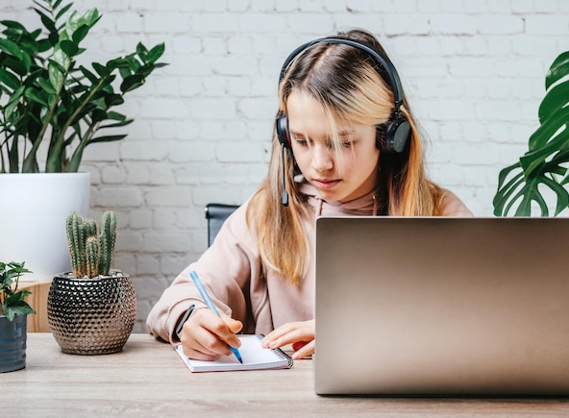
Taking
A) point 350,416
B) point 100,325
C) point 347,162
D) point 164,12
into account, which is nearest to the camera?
point 350,416

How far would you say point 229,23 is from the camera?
2.43 m

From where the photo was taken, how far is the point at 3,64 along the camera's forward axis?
194cm

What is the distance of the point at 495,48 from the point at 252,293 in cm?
141

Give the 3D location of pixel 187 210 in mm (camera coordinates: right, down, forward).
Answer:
(-335, 7, 2480)

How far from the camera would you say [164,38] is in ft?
7.99

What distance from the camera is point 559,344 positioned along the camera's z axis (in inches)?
34.1

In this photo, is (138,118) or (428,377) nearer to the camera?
(428,377)

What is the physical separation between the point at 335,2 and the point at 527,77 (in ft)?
2.31

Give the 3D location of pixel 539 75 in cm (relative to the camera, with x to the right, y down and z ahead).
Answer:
(87, -46, 245)

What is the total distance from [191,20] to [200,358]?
63.4 inches

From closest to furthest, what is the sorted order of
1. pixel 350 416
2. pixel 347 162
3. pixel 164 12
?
pixel 350 416, pixel 347 162, pixel 164 12

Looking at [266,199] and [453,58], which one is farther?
[453,58]

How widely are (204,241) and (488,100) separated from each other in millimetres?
1095

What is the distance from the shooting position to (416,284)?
0.86 metres

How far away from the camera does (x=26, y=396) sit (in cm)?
91

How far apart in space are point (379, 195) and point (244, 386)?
0.67 metres

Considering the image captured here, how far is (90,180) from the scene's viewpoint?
2.29 m

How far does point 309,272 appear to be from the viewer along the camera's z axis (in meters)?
1.51

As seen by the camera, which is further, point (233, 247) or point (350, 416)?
point (233, 247)

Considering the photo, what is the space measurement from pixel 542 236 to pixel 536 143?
735mm

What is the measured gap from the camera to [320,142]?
1305mm

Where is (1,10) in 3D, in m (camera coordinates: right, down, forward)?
(-0.96, -0.68, 2.43)
